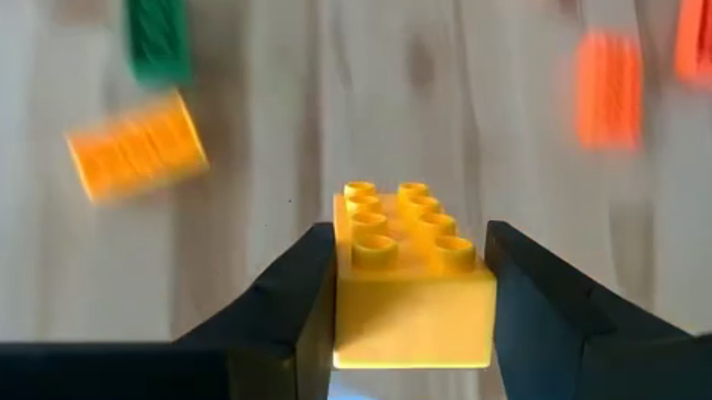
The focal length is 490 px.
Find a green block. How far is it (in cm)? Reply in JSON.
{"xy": [157, 30], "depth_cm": 28.4}
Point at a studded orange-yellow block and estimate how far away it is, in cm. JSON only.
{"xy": [138, 153], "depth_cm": 26.9}
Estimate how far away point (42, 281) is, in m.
0.273
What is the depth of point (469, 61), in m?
0.324
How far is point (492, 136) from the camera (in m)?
0.317
